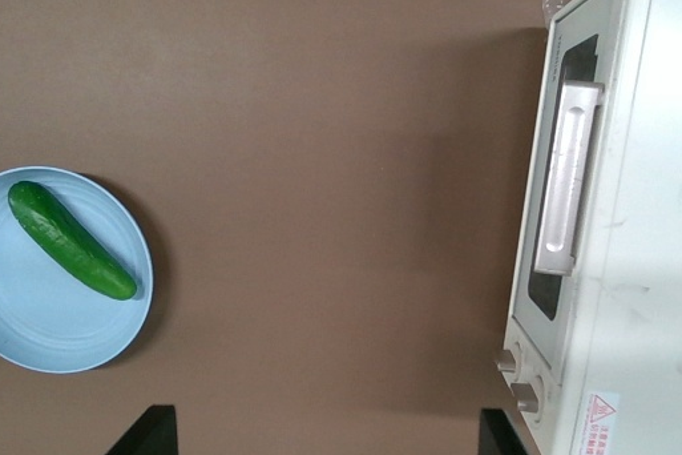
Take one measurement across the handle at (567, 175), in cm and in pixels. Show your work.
Real span ≈ 13.1 cm
Edge pixels: (551, 273), (583, 82)
Span in pixels = sqrt((583 - 551)^2 + (273 - 82)^2) = 194 px
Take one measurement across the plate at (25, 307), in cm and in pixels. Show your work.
Real span ≈ 22.6 cm
Edge pixels: (47, 168), (47, 371)
Span in pixels = 371 - 168 = 203 px
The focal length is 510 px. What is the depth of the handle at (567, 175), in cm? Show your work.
Distance from the camera = focal length * real span / span in pixels = 510 * 13.1 / 194 = 34.4 cm
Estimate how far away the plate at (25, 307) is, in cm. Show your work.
Distance from the camera = focal length * real span / span in pixels = 510 * 22.6 / 203 = 56.8 cm
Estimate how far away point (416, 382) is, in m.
0.582
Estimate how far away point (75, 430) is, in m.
0.603
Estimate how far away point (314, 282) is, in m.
0.565
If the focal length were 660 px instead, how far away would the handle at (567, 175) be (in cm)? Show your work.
Distance from the camera = focal length * real span / span in pixels = 660 * 13.1 / 194 = 44.6 cm
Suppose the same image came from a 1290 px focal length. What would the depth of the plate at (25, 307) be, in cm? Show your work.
Distance from the camera = focal length * real span / span in pixels = 1290 * 22.6 / 203 = 143.6 cm
